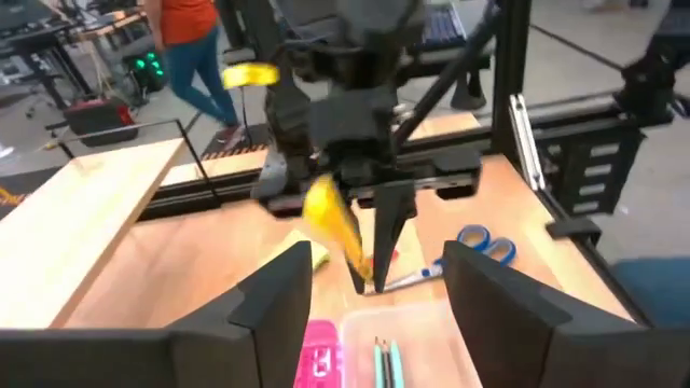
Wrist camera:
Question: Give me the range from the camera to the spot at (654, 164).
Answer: 1733 millimeters

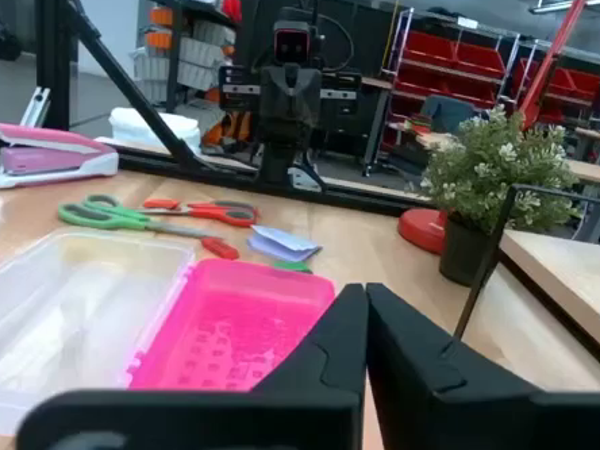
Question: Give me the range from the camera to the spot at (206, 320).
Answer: 384 millimeters

